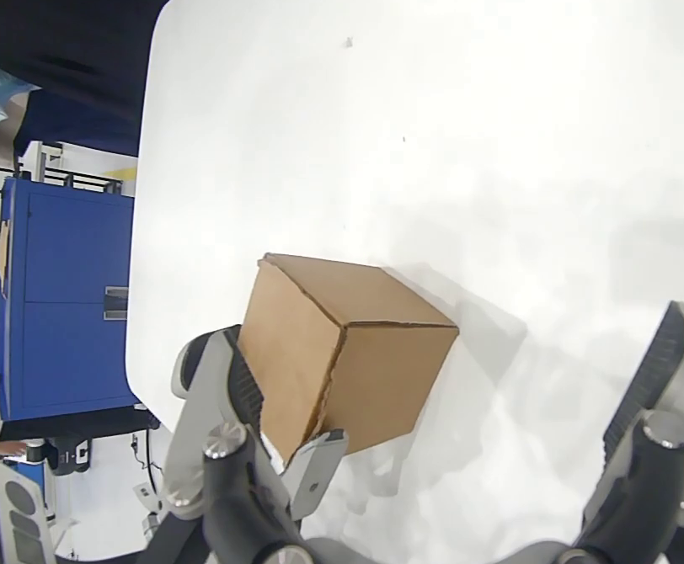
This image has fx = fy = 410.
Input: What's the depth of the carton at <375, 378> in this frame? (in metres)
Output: ~0.194m
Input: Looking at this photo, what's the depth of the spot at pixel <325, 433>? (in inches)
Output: ~7.4in
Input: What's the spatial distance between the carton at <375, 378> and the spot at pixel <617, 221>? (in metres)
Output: ~0.131m
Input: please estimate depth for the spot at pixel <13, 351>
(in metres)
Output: ~1.174m
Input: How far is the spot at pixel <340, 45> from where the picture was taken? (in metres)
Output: ~0.318m
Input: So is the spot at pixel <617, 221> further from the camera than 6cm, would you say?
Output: yes
